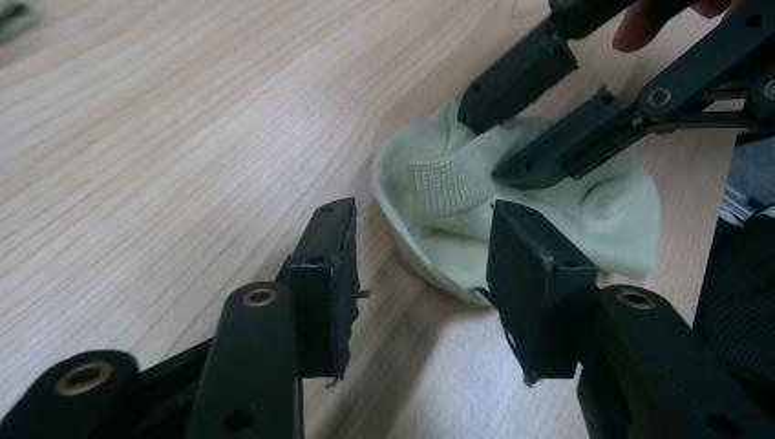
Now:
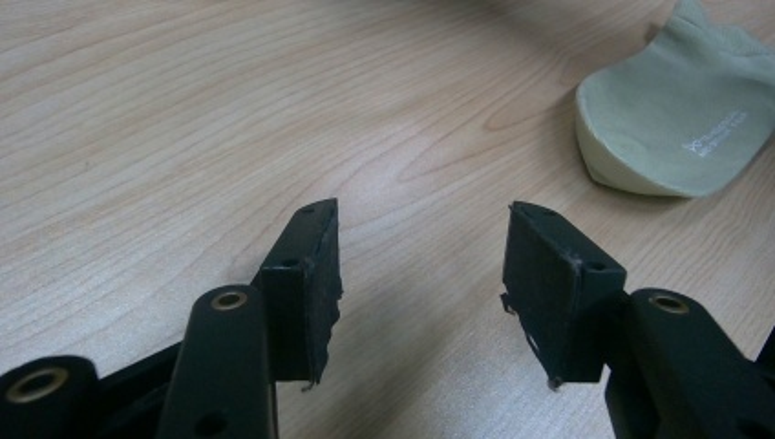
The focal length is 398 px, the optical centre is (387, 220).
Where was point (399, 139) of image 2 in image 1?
hidden
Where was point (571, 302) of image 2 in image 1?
on the gripper
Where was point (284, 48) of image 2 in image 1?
out of view
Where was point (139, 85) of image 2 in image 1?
out of view
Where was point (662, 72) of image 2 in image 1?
hidden
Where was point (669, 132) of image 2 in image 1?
hidden
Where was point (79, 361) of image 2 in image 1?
on the gripper
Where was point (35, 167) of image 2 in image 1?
out of view
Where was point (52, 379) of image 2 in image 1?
on the gripper
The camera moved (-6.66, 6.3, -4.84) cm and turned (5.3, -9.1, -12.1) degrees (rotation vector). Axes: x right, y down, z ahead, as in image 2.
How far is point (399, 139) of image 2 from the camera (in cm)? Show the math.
In image 1: hidden, so can't triangulate
Depth ≈ 15.8 cm
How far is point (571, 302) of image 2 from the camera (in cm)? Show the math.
In image 1: it moves with the camera, so can't triangulate
Depth ≈ 7.3 cm
